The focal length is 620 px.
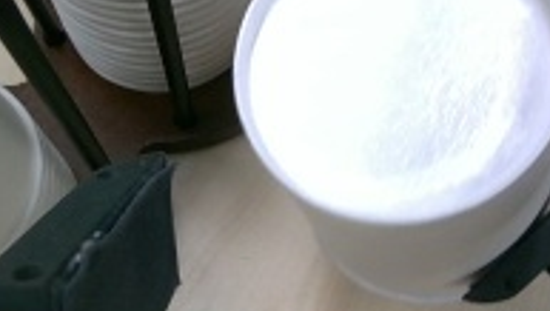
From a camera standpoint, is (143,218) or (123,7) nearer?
(143,218)

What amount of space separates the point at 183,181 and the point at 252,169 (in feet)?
0.086

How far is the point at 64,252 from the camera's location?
2.83 inches

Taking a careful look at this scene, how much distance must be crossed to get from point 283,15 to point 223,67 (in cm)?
12.8

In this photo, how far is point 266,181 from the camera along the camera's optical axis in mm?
240

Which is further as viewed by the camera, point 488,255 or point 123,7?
point 123,7

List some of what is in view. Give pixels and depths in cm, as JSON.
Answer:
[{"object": "holder", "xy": [123, 112], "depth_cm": 23.8}]

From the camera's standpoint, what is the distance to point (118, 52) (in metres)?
0.222

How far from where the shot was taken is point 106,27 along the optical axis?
210 millimetres

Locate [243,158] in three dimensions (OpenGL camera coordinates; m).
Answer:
(-0.012, -0.001, -0.243)

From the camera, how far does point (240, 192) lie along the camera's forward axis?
23.7 centimetres

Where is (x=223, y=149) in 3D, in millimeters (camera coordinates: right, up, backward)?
(-19, 2, -245)

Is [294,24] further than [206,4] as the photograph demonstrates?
No

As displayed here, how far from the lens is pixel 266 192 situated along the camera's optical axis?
0.780 ft

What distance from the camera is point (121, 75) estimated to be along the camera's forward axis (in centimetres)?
23.7

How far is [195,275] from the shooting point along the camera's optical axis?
224 millimetres

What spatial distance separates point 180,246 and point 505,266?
12.5cm
